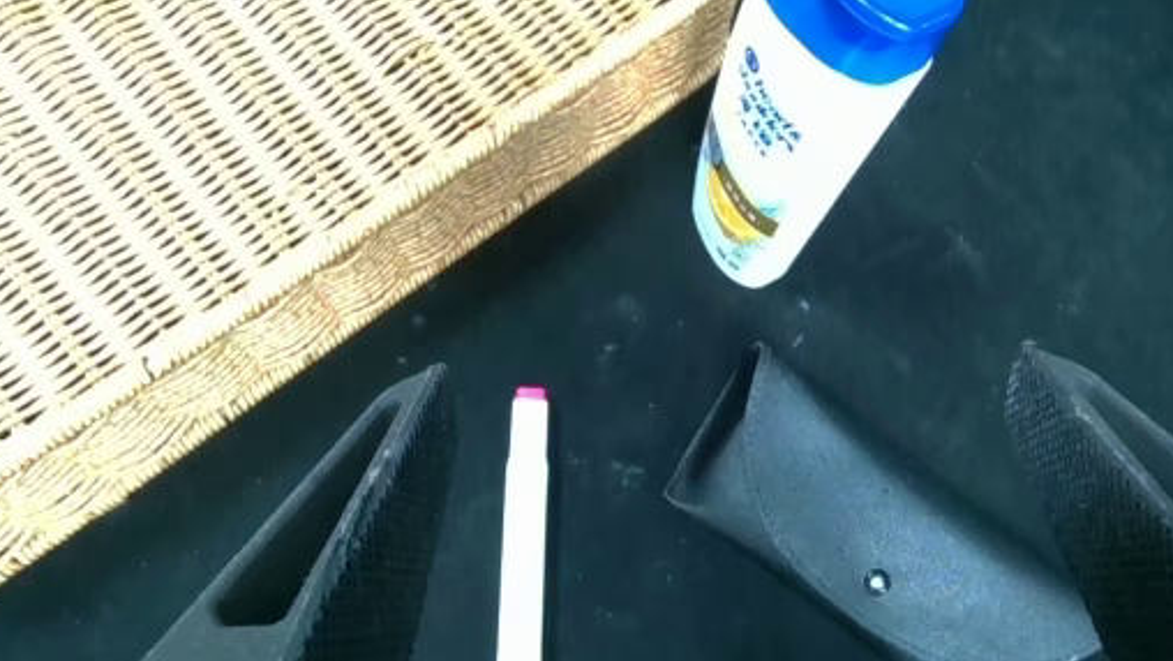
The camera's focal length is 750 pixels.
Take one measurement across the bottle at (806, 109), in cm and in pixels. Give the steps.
True size ≈ 5.1 cm
Edges: (728, 54), (866, 151)
Size in the image = √((866 - 728)² + (151 - 54)²) = 169 px
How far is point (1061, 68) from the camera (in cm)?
36.6
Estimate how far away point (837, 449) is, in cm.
27.6
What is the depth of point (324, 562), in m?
0.080
